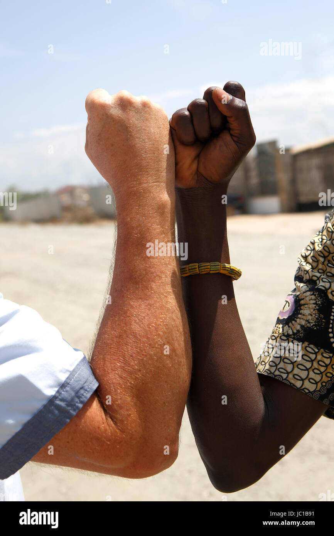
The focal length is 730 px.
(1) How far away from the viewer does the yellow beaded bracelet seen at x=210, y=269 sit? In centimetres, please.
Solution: Roughly 73.1 centimetres.
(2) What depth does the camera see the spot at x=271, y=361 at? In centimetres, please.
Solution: About 76.8 centimetres.
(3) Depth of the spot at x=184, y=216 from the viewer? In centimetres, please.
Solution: Looks like 74.7 centimetres.
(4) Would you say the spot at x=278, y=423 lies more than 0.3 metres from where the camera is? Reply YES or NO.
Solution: YES
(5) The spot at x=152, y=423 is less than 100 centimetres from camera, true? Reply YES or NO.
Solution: YES
